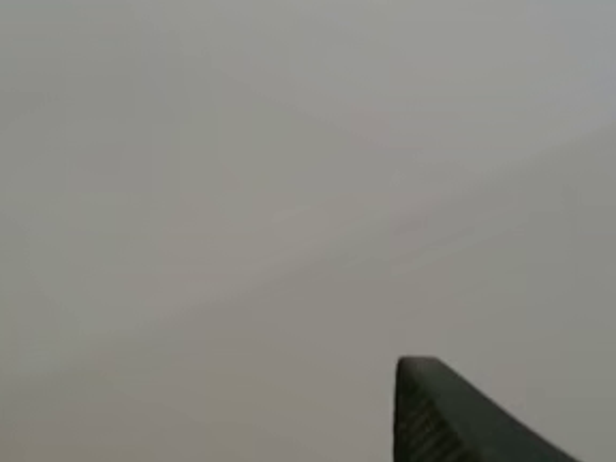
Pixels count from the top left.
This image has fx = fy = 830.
Okay, the surface at (296, 234) versus the surface at (78, 43): which one's closer to the camera?
surface at (78, 43)

Okay, the surface at (409, 101) versus the surface at (163, 411): which one's closer to the camera?
surface at (409, 101)

Okay, the surface at (377, 324) versus the surface at (578, 103): which one's closer to the camera?
surface at (578, 103)

Camera distance of the surface at (150, 238) (cm)? Number only.
40.3

how far the surface at (163, 411) from the surface at (296, 234)
Measure in cm. Number only.
14.0

